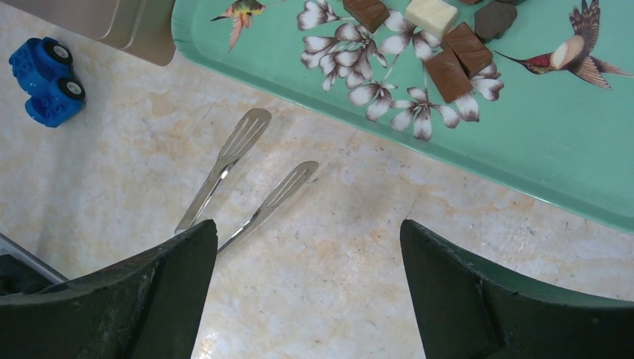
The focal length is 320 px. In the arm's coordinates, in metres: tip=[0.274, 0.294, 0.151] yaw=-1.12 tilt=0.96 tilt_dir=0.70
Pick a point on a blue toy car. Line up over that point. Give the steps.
Blue toy car: pixel (40, 61)
Going straight down, the gripper lands at: (362, 213)
Offset right in the image ≈ -0.352 m
Offset up in the image ≈ 0.163 m
Image right, in the arm's axes = (cos(yaw), sin(yaw)) = (cos(-1.12), sin(-1.12)) = (0.436, -0.900)
Image up, in the arm's axes = (-sin(yaw), cos(yaw)) = (0.900, 0.436)
Move = offset right * image right + offset up * image up = -0.352 * (0.436, -0.900) + 0.163 * (0.900, 0.436) = (-0.007, 0.388) m
Goal = tip + move = (0.274, 0.294) + (-0.007, 0.388) = (0.267, 0.682) m
Length of the move = sqrt((-0.007)^2 + 0.388^2) = 0.388 m
Lined up to begin with (within 0.02 m)? 0.388 >= 0.02, so no
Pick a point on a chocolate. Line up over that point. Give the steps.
Chocolate: pixel (443, 67)
Going straight down, the gripper lands at: (362, 213)
Offset right in the image ≈ 0.066 m
Offset up in the image ≈ 0.108 m
Image right, in the arm's axes = (cos(yaw), sin(yaw)) = (cos(-1.12), sin(-1.12)) = (0.436, -0.900)
Image up, in the arm's axes = (-sin(yaw), cos(yaw)) = (0.900, 0.436)
Move = offset right * image right + offset up * image up = 0.066 * (0.436, -0.900) + 0.108 * (0.900, 0.436) = (0.126, -0.012) m
Goal = tip + move = (0.274, 0.294) + (0.126, -0.012) = (0.400, 0.282) m
Length of the move = sqrt(0.126^2 + (-0.012)^2) = 0.127 m
Lined up to begin with (within 0.02 m)? 0.127 >= 0.02, so no
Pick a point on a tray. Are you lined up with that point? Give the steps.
Tray: pixel (546, 143)
Going straight down, the gripper lands at: (362, 213)
Offset right in the image ≈ 0.135 m
Offset up in the image ≈ 0.052 m
Image right, in the arm's axes = (cos(yaw), sin(yaw)) = (cos(-1.12), sin(-1.12)) = (0.436, -0.900)
Image up, in the arm's axes = (-sin(yaw), cos(yaw)) = (0.900, 0.436)
Move = offset right * image right + offset up * image up = 0.135 * (0.436, -0.900) + 0.052 * (0.900, 0.436) = (0.106, -0.099) m
Goal = tip + move = (0.274, 0.294) + (0.106, -0.099) = (0.380, 0.195) m
Length of the move = sqrt(0.106^2 + (-0.099)^2) = 0.145 m
Lined up (within 0.02 m)? 0.145 >= 0.02, so no
